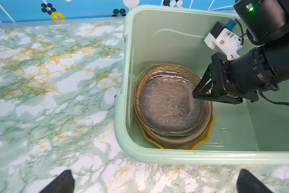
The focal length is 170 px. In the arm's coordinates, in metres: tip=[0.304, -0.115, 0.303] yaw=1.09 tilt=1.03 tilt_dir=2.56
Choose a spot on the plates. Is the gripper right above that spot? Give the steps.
Plates: pixel (171, 104)
Going straight down, the gripper lands at: (130, 189)
Gap right in the image ≈ 0.083 m
Gap up in the image ≈ 0.162 m
Image right, in the arm's axes = (cos(yaw), sin(yaw)) = (cos(1.09), sin(1.09)) = (0.462, 0.887)
Image up, in the arm's axes = (-sin(yaw), cos(yaw)) = (-0.887, 0.462)
Move = gap right × image right + gap up × image up = 0.083 × (0.462, 0.887) + 0.162 × (-0.887, 0.462) = (-0.105, 0.148) m
New position = tip + move = (0.304, -0.115) + (-0.105, 0.148) = (0.199, 0.033) m
Distance to move = √((-0.105)² + 0.148²) = 0.181 m
Lined up (within 0.02 m)? 0.181 ≥ 0.02, so no
